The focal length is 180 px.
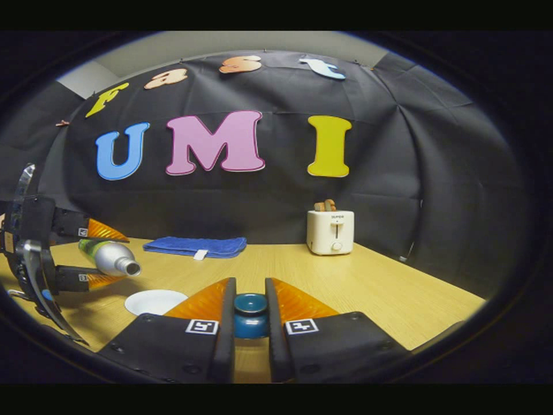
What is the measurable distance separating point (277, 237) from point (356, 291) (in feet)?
1.386

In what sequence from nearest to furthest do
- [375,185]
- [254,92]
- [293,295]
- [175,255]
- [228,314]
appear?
[228,314] → [293,295] → [175,255] → [254,92] → [375,185]

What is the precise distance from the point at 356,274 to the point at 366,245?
354 mm

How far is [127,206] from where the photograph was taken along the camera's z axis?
0.526 meters

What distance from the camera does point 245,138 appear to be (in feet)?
1.775

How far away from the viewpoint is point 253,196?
59.5 centimetres

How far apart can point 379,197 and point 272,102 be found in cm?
56.6

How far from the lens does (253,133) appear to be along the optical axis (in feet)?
1.773

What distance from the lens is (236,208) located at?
0.598 m

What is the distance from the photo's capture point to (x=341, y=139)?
22.42 inches

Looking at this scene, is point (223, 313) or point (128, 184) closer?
point (223, 313)

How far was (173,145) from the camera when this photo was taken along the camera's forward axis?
1.657 feet

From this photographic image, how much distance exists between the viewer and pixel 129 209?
53.2cm

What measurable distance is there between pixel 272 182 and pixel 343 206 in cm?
28.0

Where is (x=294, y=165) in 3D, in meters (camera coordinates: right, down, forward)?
(0.064, -0.165, 0.584)

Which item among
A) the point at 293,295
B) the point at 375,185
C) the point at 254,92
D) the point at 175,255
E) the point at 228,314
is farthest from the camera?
the point at 375,185

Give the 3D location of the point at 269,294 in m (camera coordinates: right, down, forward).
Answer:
(-0.003, 0.068, 0.107)

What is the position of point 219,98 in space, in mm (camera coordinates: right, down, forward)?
(-185, -467, 488)

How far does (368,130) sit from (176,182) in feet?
2.583

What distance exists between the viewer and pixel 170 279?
27.2 centimetres

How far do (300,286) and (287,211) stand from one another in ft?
1.205

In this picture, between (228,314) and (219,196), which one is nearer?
(228,314)

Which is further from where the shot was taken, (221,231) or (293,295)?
(221,231)
